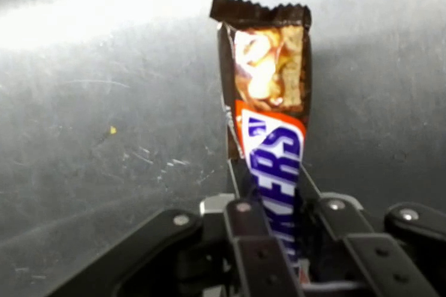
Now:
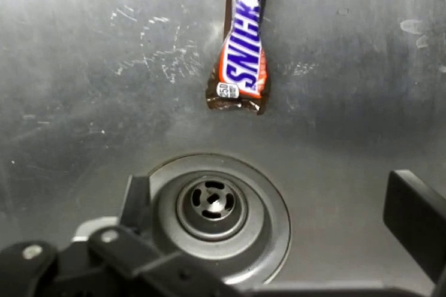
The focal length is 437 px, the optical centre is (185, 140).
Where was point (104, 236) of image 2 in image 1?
on the gripper
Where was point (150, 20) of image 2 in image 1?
[169, 163]
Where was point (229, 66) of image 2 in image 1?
hidden
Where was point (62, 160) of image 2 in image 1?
out of view
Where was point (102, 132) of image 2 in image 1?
hidden
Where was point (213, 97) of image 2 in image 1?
hidden
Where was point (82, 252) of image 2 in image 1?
on the gripper
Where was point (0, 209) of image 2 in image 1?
out of view
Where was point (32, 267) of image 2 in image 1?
on the gripper
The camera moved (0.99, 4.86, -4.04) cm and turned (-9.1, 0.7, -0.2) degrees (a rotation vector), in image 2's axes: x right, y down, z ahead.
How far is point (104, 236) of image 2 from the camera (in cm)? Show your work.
In image 1: it moves with the camera, so can't triangulate
Depth ≈ 11.1 cm
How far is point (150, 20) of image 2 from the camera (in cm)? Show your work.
In image 1: (169, 163)
Lens distortion: small
Without the rotation = (169, 163) rotated by (9.1, -0.7, 0.2) degrees = (164, 93)
Shift in y = 93 − 20 = 73 px
Pixels from centre = 93 − 140 = -47 px
Depth = (focal length × move down − pixels from centre × move ahead) / shift = (437 × 4.86 − (-47) × (-4.04)) / 73 = (2123.82 − 189.88) / 73 = 1933.94 / 73 = 26.5 cm
